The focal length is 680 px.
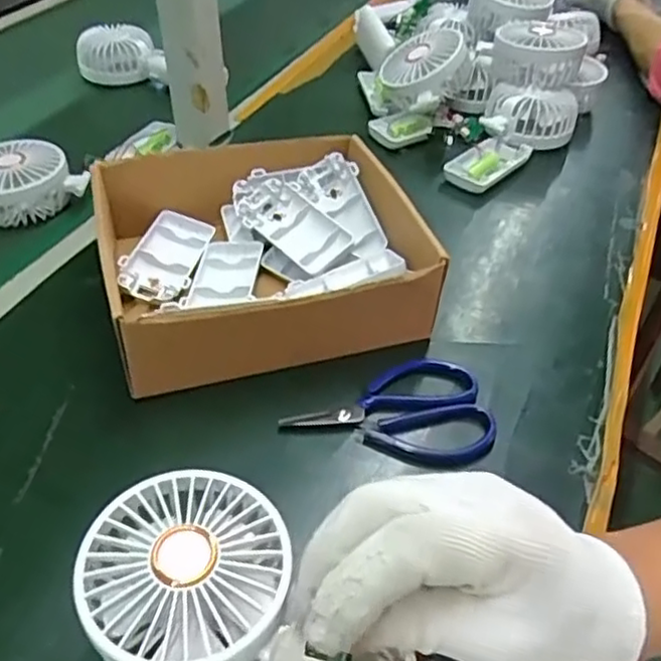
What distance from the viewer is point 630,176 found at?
65.8cm

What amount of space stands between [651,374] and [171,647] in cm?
127.7

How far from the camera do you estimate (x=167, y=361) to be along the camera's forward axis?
0.403 m

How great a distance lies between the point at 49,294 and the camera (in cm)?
47.3

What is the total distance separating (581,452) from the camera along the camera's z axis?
1.370ft

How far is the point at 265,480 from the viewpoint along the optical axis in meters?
0.385

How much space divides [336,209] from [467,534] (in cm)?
34.0

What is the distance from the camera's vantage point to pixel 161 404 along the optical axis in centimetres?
42.2

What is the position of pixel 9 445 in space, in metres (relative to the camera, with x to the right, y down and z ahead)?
(-0.191, 0.068, 0.401)

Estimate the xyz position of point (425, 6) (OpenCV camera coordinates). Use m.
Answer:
(0.104, -0.360, 0.757)

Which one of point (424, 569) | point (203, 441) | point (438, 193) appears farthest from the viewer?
point (438, 193)

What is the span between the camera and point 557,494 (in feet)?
1.300

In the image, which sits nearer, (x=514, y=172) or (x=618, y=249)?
(x=618, y=249)

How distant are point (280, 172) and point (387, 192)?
0.309 ft

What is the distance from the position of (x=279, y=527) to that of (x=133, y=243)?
31.4cm

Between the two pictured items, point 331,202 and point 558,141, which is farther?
point 558,141

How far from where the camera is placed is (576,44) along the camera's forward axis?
2.151ft

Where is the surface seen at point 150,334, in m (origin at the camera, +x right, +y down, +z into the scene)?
(-0.102, 0.002, 0.382)

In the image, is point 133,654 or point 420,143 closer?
point 133,654

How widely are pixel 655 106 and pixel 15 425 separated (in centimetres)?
72.5

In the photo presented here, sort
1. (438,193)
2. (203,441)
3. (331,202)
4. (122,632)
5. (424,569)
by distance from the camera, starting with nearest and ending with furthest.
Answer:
1. (424,569)
2. (122,632)
3. (203,441)
4. (331,202)
5. (438,193)

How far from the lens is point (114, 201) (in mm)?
503

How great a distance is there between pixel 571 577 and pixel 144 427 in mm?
257
